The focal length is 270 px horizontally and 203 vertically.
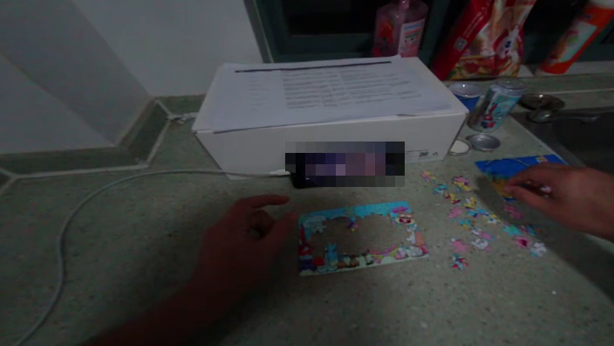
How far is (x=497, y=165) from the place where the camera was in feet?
1.28

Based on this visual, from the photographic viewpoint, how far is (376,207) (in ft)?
1.20

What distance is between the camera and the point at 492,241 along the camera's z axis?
30.0 centimetres

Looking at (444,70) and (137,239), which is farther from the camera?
(444,70)

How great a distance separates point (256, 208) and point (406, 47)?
462mm

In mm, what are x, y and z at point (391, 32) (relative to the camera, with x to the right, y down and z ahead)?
(147, -323, 445)

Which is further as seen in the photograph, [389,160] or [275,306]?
[389,160]

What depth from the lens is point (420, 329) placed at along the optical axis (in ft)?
0.83

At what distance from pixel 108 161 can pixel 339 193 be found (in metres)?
0.34

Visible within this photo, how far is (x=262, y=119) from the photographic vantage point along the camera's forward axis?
13.70 inches

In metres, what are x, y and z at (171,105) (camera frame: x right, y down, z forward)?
(-0.246, -0.167, 0.567)

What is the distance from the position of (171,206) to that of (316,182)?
0.679 ft

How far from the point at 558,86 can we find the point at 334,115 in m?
0.64

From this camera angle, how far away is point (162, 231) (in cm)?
39.3

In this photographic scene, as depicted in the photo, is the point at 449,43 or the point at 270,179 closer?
the point at 270,179

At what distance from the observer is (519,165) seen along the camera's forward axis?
0.38m

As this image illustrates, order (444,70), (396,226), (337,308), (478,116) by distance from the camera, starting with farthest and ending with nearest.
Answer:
(444,70) → (478,116) → (396,226) → (337,308)

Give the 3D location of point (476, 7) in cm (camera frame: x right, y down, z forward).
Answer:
(29.6, -38.4, 41.7)

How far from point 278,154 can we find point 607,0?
27.32 inches

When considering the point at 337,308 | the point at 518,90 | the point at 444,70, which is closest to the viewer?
the point at 337,308

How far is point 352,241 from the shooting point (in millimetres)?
333

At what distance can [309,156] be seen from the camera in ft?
1.27

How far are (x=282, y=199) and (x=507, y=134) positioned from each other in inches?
16.95
